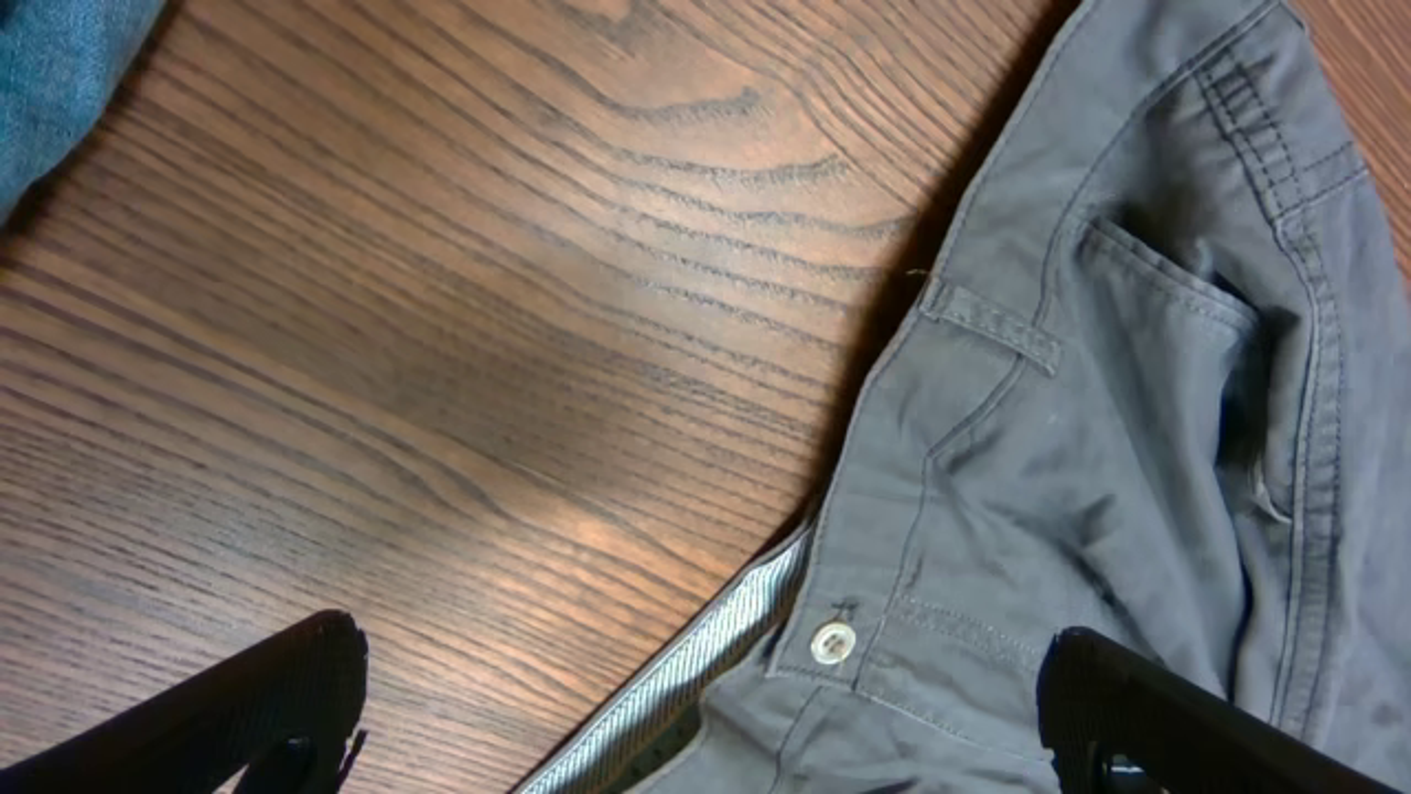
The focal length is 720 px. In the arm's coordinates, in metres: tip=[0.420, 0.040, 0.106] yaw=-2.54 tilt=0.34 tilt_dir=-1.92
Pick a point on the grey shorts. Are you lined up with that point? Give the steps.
Grey shorts: at (1125, 466)
Where the gripper would land: (591, 419)
Gap right in the image ≈ 0.184 m
Gap up in the image ≈ -0.028 m
Image right, in the arm's axes = (cos(yaw), sin(yaw)) = (cos(-2.54), sin(-2.54)) = (-0.824, -0.566)
Image up, in the arm's axes = (-sin(yaw), cos(yaw)) = (0.566, -0.824)
Move = gap right · image right + gap up · image up = 0.184 · (-0.824, -0.566) + (-0.028) · (0.566, -0.824) = (-0.167, -0.081) m
Goal = tip + move = (0.420, 0.040) + (-0.167, -0.081) = (0.253, -0.041) m
Distance to move = √((-0.167)² + (-0.081)²) = 0.186 m
Lined up (within 0.02 m)? 0.186 ≥ 0.02, so no
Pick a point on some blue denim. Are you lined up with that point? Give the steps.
Blue denim: at (71, 40)
Where the gripper would land: (591, 419)
Gap right in the image ≈ -0.095 m
Gap up in the image ≈ 0.086 m
Image right, in the arm's axes = (cos(yaw), sin(yaw)) = (cos(-2.54), sin(-2.54)) = (-0.824, -0.566)
Image up, in the arm's axes = (-sin(yaw), cos(yaw)) = (0.566, -0.824)
Move = gap right · image right + gap up · image up = -0.095 · (-0.824, -0.566) + 0.086 · (0.566, -0.824) = (0.127, -0.017) m
Goal = tip + move = (0.420, 0.040) + (0.127, -0.017) = (0.547, 0.023) m
Distance to move = √(0.127² + (-0.017)²) = 0.128 m
Lined up (within 0.02 m)? 0.128 ≥ 0.02, so no
